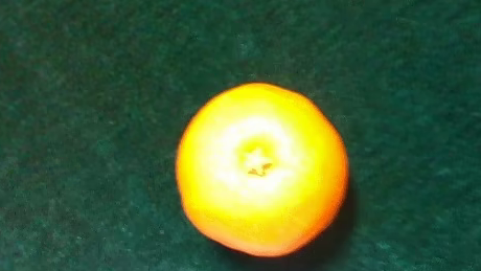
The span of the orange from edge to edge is 3 inches.
